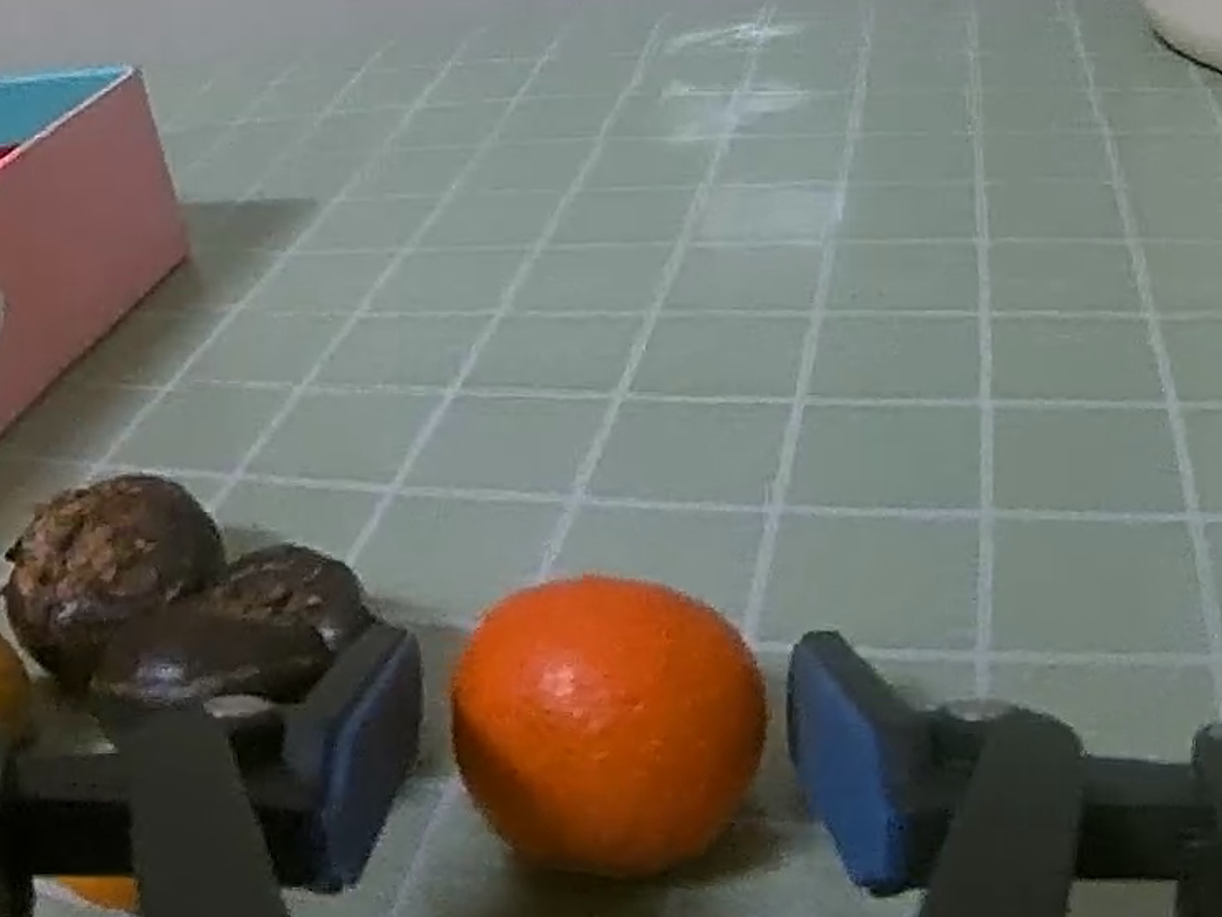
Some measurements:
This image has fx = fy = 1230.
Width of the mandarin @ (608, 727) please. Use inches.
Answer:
1.5
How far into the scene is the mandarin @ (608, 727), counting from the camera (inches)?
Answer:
5.2
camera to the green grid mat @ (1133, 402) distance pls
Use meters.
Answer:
0.217
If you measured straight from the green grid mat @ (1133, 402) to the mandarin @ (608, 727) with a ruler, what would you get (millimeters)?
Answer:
134
